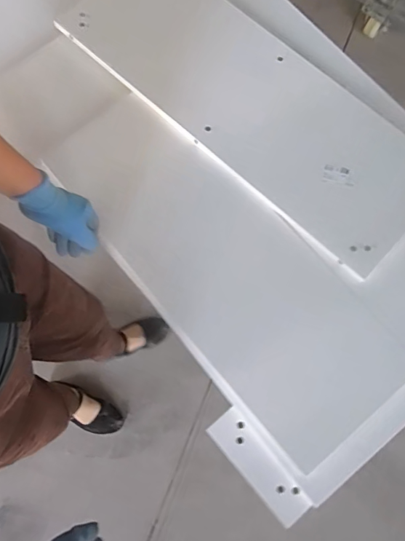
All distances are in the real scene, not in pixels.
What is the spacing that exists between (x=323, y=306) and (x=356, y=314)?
5.8 centimetres

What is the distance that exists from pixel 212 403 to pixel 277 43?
950 millimetres

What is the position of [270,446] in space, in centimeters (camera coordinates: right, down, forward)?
(11.3, 29.6, 74.2)

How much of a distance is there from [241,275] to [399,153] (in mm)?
376

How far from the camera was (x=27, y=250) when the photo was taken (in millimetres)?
671

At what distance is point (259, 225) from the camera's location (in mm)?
801

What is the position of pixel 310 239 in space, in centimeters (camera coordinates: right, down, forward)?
(19.1, -5.6, 79.8)

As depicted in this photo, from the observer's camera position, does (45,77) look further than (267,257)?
Yes

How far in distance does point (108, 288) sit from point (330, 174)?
79.0 cm

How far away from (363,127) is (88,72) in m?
0.554

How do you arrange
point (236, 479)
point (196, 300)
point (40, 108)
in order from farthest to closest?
point (236, 479)
point (40, 108)
point (196, 300)

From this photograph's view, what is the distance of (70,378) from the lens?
127.1cm

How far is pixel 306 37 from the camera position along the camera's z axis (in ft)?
3.057

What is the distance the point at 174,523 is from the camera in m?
1.273

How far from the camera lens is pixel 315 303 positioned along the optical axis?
30.64 inches

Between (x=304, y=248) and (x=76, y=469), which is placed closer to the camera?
(x=304, y=248)

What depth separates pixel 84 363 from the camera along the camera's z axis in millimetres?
1303

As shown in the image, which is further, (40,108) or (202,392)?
(202,392)

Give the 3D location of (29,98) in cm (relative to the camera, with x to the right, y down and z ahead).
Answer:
(-35.4, -35.1, 88.7)

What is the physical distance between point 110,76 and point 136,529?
3.990 feet

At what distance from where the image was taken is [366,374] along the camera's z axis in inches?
29.89

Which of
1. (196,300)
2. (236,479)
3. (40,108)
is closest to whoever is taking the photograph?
(196,300)

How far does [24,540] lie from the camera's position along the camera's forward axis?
1.221 meters
